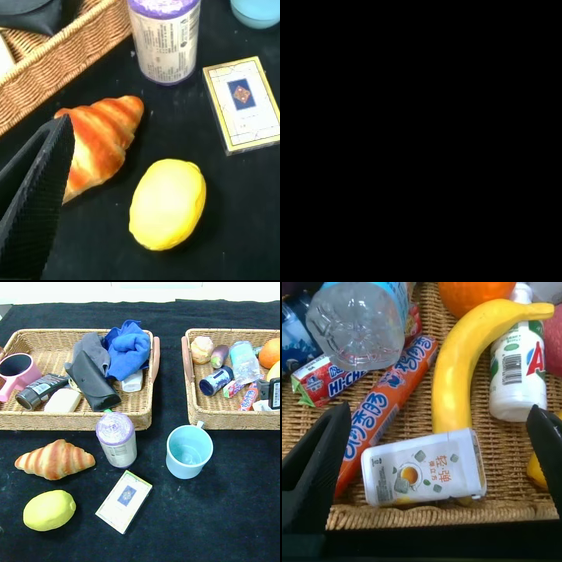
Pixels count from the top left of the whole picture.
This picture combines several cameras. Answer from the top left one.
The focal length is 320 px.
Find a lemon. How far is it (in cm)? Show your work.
Position in the image: (166, 203)
Opposite edges: (149, 250), (185, 161)
Apparent size = sqrt((185 - 149)**2 + (250 - 161)**2) = 96 px
True size ~ 7.8 cm
Depth = focal length * true size / apparent size = 320 * 7.8 / 96 = 26.0 cm
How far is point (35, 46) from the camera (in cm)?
37.8
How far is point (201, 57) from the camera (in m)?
0.369
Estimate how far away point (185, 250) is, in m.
0.288
